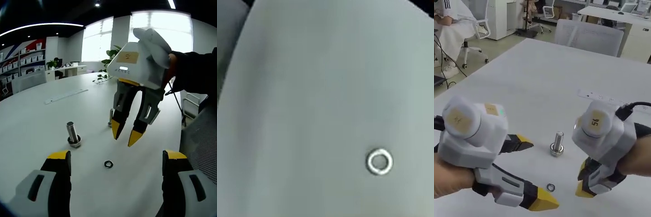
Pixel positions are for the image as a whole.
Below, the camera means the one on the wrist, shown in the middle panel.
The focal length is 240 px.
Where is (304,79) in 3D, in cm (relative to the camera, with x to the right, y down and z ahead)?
(-1.8, -2.4, 19.6)

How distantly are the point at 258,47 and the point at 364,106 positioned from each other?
0.120 metres

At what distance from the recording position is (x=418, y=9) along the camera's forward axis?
0.676 feet

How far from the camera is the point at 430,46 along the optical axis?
7.39 inches

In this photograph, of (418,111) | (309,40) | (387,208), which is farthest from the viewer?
(309,40)

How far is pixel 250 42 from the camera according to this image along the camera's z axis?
225mm

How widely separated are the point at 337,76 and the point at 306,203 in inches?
3.99

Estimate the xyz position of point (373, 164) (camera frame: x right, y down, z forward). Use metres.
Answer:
(0.033, 0.039, 0.160)

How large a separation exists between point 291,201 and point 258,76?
111 mm

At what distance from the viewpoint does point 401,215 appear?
0.143 m

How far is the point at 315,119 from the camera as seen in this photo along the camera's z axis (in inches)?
7.11

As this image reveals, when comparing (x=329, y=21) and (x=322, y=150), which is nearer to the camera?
(x=322, y=150)

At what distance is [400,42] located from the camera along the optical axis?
0.636ft

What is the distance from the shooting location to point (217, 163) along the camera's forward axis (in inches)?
7.23

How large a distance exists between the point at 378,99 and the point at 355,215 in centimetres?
8.8

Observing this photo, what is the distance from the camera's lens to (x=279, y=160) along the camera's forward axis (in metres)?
0.174

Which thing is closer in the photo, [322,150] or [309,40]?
[322,150]
